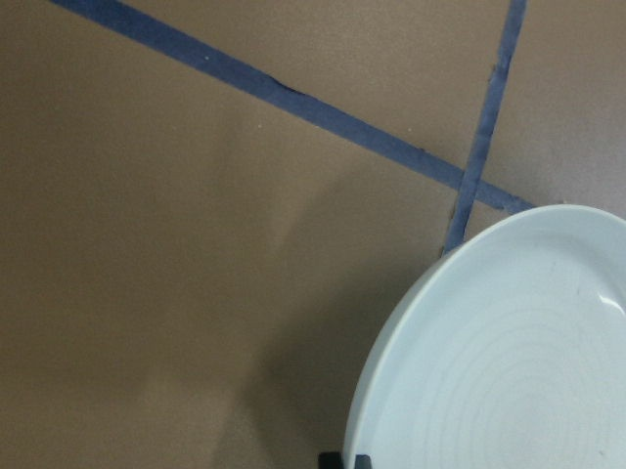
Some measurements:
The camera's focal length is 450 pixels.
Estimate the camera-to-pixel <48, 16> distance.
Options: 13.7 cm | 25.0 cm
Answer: 13.7 cm
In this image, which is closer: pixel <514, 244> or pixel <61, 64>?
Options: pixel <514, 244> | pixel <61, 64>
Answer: pixel <61, 64>
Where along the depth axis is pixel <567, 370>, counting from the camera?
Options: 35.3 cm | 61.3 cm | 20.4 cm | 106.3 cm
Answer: 20.4 cm
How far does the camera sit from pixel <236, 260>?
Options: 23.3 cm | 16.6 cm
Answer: 16.6 cm
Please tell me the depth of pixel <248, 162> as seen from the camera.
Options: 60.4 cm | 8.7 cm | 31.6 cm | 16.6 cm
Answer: 16.6 cm
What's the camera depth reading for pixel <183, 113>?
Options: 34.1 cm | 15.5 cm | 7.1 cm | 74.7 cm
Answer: 15.5 cm
